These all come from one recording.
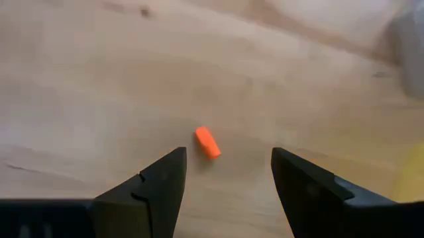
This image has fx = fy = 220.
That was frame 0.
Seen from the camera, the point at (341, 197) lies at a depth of 6.1 centimetres.
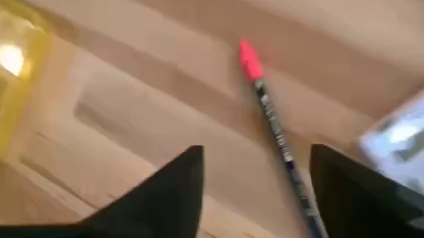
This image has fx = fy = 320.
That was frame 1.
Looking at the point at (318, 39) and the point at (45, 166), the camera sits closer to the point at (318, 39).
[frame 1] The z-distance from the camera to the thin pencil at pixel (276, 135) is 18.2 centimetres.
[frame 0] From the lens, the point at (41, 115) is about 15.7 centimetres away.
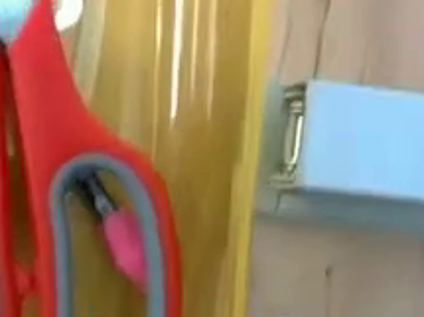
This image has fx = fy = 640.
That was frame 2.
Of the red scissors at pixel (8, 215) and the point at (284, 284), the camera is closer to the red scissors at pixel (8, 215).
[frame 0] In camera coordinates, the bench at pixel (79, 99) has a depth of 16.1 centimetres.
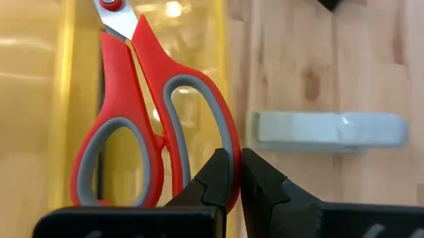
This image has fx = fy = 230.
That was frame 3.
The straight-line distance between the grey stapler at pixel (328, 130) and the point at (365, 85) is 9.3 centimetres.
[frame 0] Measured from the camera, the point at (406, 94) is 19.8 centimetres away.
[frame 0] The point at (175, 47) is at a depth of 17.2 centimetres.
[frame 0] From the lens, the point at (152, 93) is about 16.8 centimetres away.
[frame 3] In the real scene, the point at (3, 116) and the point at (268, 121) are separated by 20.8 centimetres, point to point.
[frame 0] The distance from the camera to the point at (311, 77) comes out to 18.7 centimetres.
